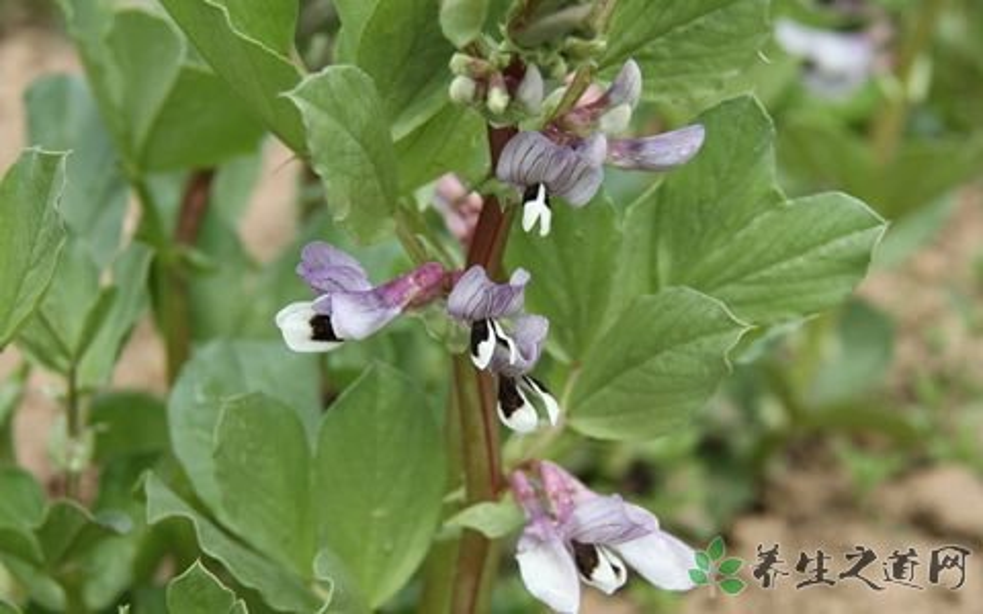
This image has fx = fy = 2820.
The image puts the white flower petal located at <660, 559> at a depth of 0.497 metres.
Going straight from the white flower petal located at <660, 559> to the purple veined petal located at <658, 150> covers 0.074 metres.
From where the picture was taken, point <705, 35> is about 0.493 metres away.
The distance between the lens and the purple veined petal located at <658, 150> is 0.476 metres.
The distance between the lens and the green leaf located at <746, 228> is 0.527 metres.
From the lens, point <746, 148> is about 0.522 metres away.
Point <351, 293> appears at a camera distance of 0.468 metres.
